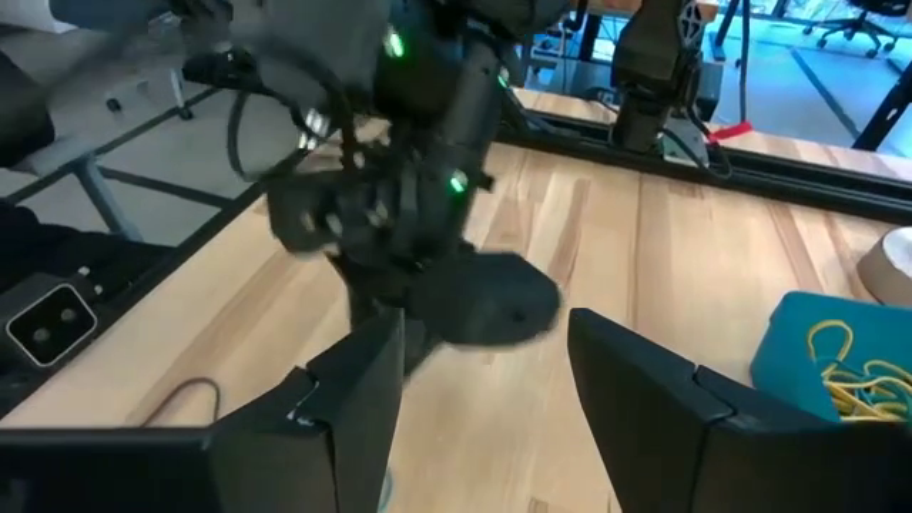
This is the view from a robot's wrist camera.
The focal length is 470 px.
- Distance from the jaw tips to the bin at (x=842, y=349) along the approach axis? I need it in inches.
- 7.2 inches
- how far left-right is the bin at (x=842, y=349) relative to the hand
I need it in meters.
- 0.263 meters right
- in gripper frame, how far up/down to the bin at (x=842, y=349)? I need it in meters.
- 0.121 meters down
